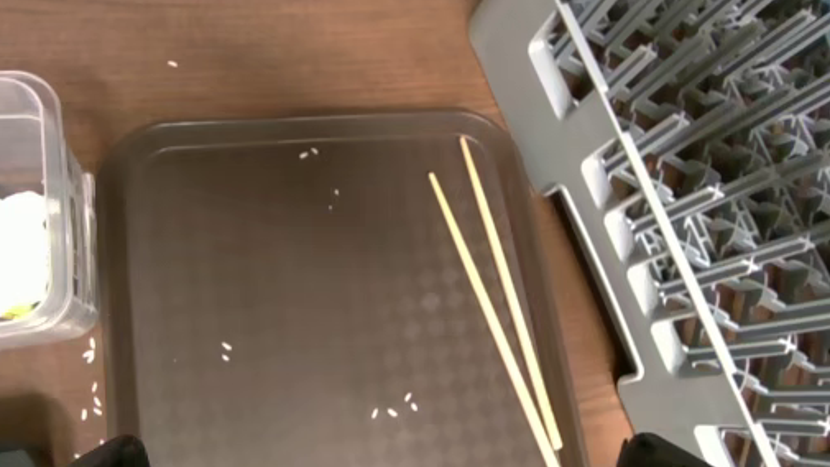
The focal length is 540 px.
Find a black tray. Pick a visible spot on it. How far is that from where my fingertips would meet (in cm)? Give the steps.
Where the fingertips would meet: at (381, 462), depth ≈ 9.5 cm
Black tray: at (268, 265), depth ≈ 36.0 cm
Ahead = object depth - fingertip depth = 36.0 - 9.5 = 26.5 cm
Right of the fingertips ≈ -7.9 cm
Down from the fingertips ≈ -3.9 cm
Straight-line distance = √(ahead² + right² + down²) = √(26.5² + (-7.9)² + (-3.9)²) = 27.9 cm
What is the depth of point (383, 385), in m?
0.36
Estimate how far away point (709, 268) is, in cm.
41.0
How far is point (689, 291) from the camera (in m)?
0.32
